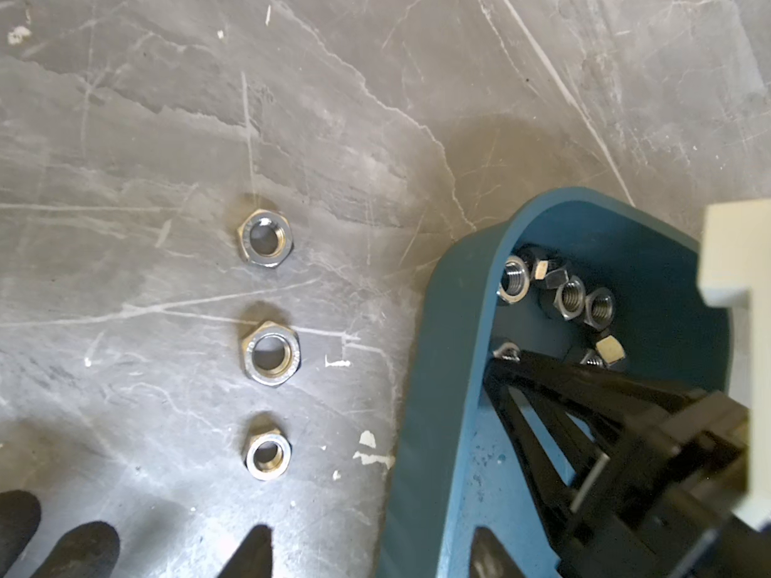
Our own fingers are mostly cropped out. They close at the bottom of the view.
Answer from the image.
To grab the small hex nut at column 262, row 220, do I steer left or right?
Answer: left
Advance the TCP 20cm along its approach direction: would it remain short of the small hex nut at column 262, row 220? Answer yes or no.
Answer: No.
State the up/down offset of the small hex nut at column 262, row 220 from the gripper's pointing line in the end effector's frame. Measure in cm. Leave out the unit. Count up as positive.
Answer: 4.2
